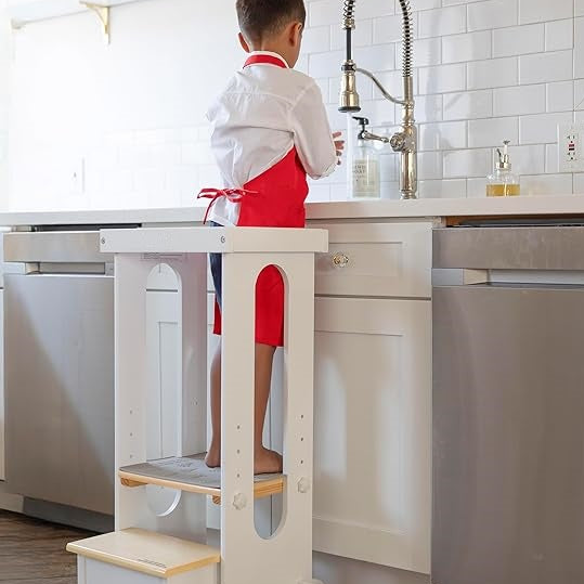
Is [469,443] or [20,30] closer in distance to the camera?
[469,443]

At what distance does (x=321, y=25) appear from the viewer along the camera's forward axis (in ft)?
10.4

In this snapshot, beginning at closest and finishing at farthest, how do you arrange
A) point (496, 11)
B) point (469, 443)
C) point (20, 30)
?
point (469, 443) < point (496, 11) < point (20, 30)

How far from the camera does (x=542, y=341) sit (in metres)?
2.08

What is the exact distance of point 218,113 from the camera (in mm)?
2426

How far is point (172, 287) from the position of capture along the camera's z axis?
2732 millimetres

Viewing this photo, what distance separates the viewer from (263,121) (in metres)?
2.37

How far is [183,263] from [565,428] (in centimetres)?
97

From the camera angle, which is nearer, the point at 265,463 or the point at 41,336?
the point at 265,463

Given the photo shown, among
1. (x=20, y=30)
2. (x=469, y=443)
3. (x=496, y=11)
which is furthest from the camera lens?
(x=20, y=30)

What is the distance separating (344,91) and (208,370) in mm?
787

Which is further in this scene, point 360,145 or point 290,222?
point 360,145

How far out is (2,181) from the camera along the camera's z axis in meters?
4.12

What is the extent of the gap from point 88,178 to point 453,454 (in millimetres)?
2022

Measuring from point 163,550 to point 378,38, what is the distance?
155 centimetres

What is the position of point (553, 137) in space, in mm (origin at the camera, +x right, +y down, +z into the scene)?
(647, -384, 2746)

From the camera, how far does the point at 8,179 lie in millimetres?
4105

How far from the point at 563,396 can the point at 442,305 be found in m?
0.31

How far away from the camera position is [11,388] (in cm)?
309

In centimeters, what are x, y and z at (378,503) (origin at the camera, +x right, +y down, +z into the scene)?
(19, 46, 238)

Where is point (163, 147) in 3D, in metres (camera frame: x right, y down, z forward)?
(-0.42, -0.47, 3.58)

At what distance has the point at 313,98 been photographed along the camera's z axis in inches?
95.0

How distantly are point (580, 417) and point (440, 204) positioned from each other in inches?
20.2
